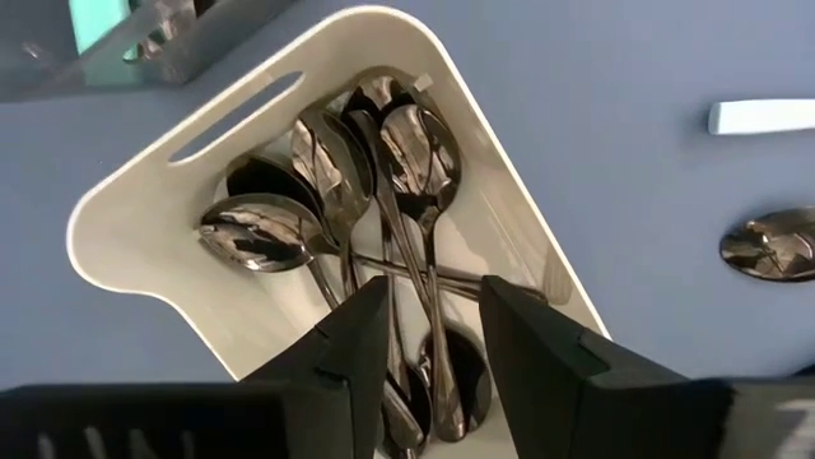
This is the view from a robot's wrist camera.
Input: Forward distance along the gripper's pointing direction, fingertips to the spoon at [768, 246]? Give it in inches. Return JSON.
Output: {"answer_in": 3.6}
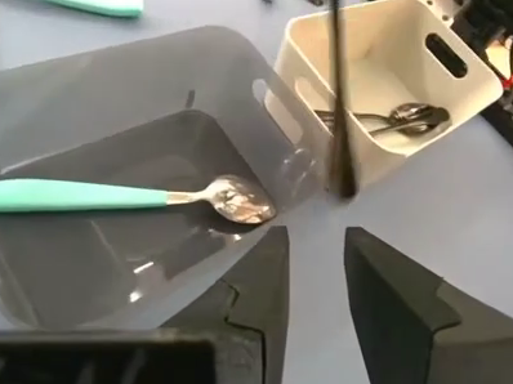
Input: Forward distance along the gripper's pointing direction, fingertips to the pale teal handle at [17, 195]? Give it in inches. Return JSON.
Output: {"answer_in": 5.2}
